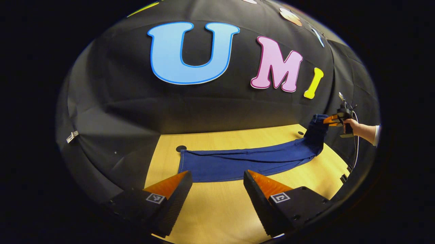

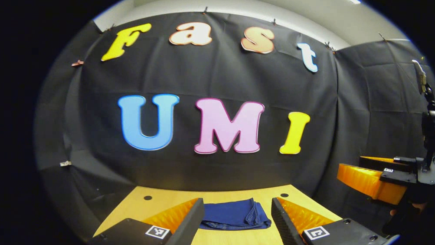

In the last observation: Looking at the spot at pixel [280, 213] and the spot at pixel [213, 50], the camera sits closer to the spot at pixel [280, 213].
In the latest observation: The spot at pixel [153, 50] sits 54.3 centimetres from the camera.
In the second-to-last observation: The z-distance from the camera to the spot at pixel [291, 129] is 68.5 centimetres.
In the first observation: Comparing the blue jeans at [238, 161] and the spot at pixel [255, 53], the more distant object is the blue jeans at [238, 161].
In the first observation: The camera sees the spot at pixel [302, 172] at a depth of 33.6 centimetres.
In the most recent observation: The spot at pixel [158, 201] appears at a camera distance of 61.1 centimetres.
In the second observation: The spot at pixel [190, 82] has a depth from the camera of 57.9 centimetres.
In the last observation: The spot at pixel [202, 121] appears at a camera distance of 59.6 centimetres.
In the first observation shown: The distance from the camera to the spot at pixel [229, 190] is 30.0 centimetres.
